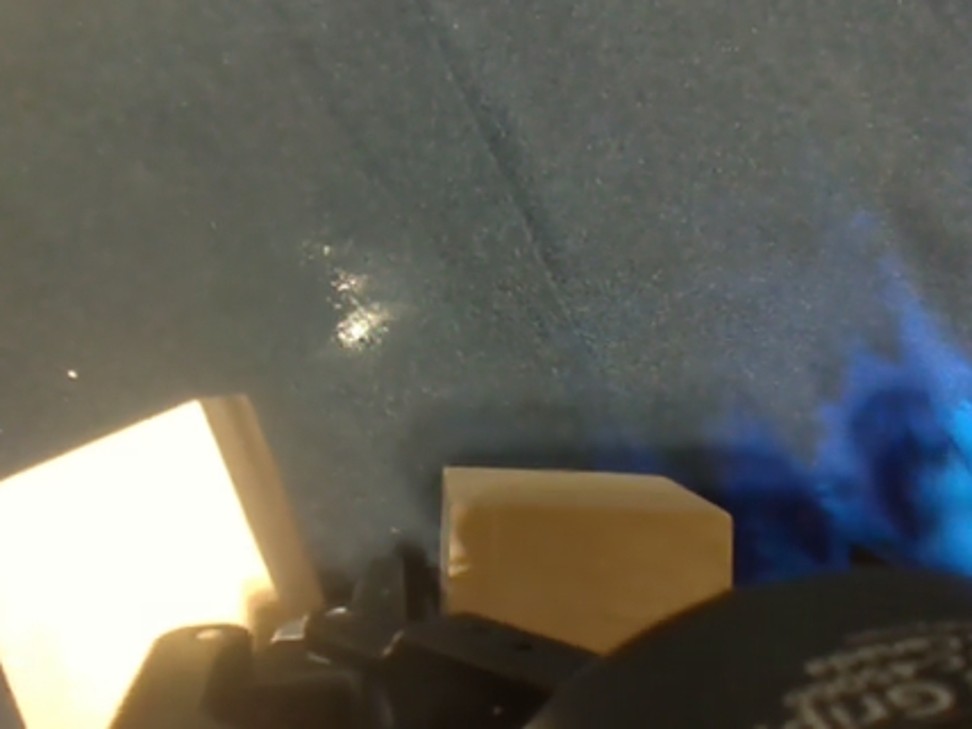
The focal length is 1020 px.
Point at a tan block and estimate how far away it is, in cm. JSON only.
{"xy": [584, 555], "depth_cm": 21.4}
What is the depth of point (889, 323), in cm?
28.1
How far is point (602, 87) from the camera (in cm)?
28.2
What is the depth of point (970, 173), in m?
0.284
